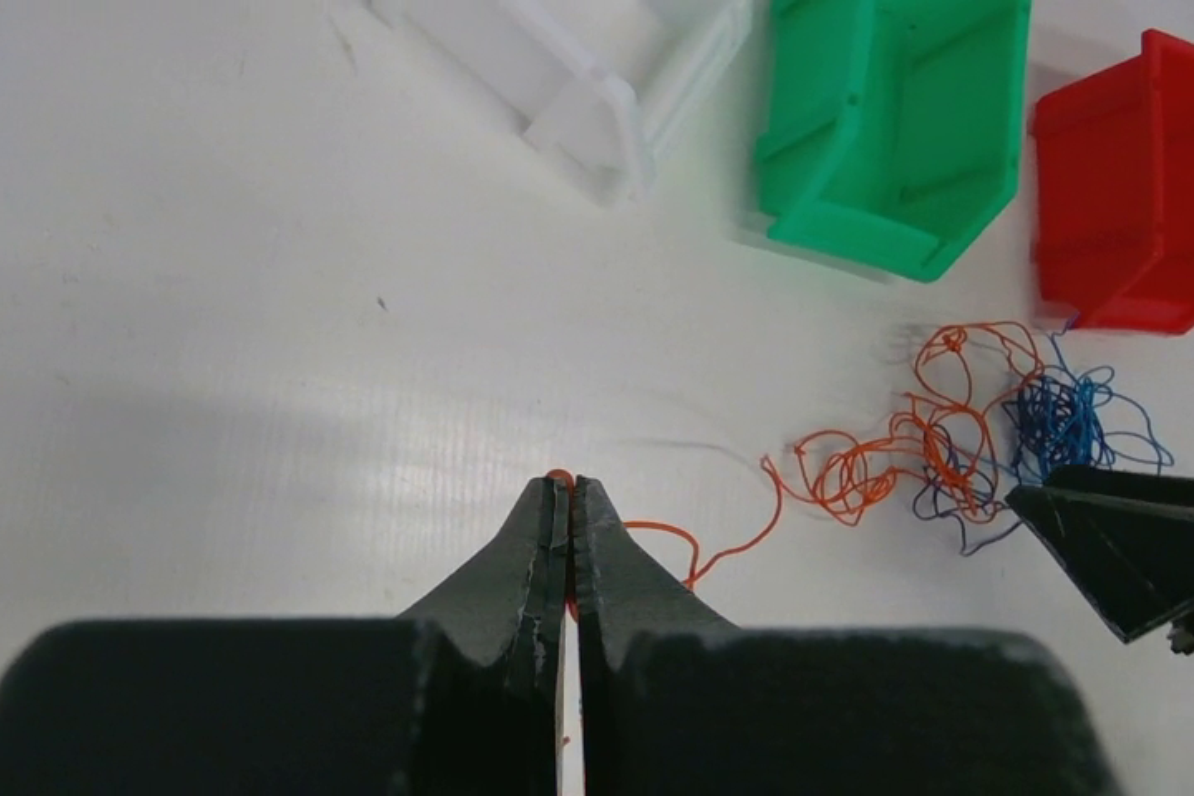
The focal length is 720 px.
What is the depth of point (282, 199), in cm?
32.6
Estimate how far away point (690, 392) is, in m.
0.403
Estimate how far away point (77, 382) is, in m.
0.297
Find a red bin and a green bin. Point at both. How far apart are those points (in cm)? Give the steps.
Red bin: pixel (1148, 247), depth ≈ 43.5 cm
Green bin: pixel (889, 141), depth ≈ 45.8 cm
Offset in the image plane ≈ 16.8 cm
Depth offset = 45.8 - 43.5 = 2.3 cm
Total distance = √(offset in the image plane² + depth offset²) = √(16.8² + 2.3²) = 17.0 cm
